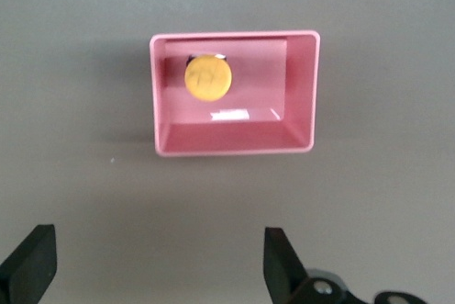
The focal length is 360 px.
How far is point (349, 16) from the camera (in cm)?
36.4
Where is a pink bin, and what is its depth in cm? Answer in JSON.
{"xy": [264, 115], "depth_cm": 38.8}
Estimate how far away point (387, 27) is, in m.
0.367
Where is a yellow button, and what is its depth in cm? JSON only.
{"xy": [207, 75], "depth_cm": 29.5}
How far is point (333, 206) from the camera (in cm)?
41.6
